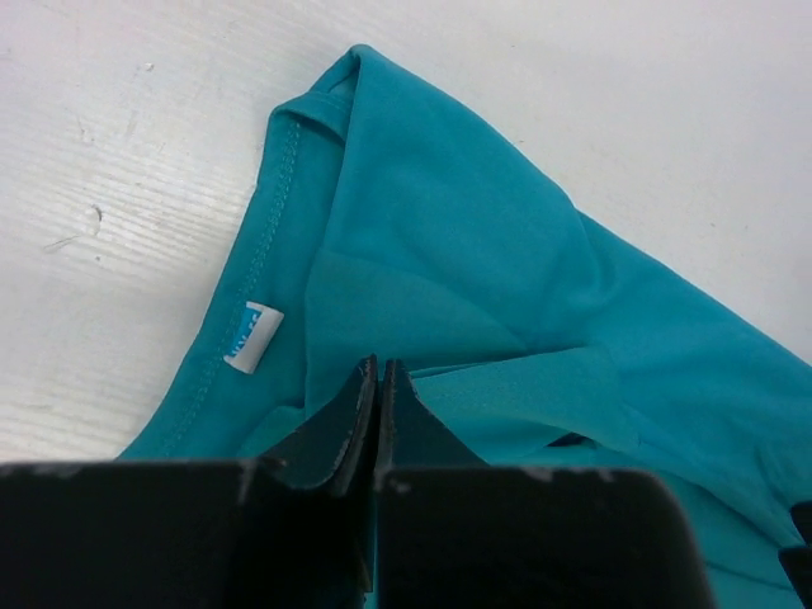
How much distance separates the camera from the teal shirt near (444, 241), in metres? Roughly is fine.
0.20 m
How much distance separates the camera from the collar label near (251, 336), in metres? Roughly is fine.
0.18 m
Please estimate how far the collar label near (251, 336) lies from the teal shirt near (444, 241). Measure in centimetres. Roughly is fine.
8 cm
